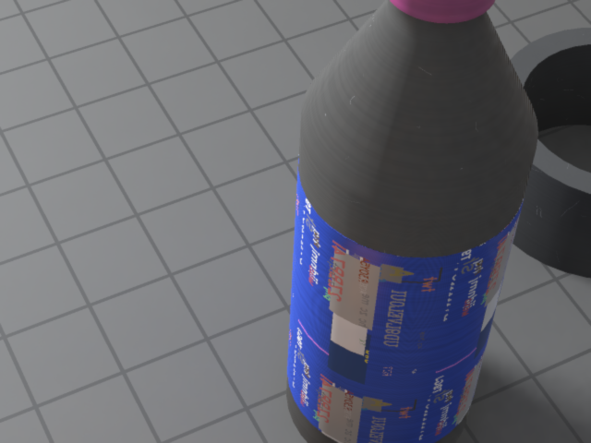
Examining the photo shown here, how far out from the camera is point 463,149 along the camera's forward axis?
1.153 ft

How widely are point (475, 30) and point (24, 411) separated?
0.233m

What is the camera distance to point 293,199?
549 millimetres

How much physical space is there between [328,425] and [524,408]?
8.1cm

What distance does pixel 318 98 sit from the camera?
1.215ft

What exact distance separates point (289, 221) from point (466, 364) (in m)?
0.134

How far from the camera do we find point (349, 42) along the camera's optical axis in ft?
1.197

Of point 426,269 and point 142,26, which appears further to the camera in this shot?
point 142,26

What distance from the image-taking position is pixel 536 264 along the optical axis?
53.1 cm

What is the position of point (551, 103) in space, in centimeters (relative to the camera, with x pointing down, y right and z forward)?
(-5.1, 11.0, 56.8)

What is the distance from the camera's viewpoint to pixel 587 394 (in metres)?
0.492

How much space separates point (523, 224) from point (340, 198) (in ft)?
0.582

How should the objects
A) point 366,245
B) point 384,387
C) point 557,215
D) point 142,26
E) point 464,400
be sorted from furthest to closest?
point 142,26
point 557,215
point 464,400
point 384,387
point 366,245

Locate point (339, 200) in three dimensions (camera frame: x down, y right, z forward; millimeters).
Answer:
(-6, 12, 368)

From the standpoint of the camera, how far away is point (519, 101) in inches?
14.33

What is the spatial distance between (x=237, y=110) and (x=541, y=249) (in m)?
0.148

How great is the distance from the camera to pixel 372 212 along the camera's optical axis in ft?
1.189

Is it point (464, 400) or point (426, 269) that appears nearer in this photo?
point (426, 269)

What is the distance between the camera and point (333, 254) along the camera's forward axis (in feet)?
1.266

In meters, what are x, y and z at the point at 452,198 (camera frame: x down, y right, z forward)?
(-0.006, 0.042, 0.356)

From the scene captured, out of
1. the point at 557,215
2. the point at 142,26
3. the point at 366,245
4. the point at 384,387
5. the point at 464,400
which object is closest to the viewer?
the point at 366,245

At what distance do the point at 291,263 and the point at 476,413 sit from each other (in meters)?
0.096
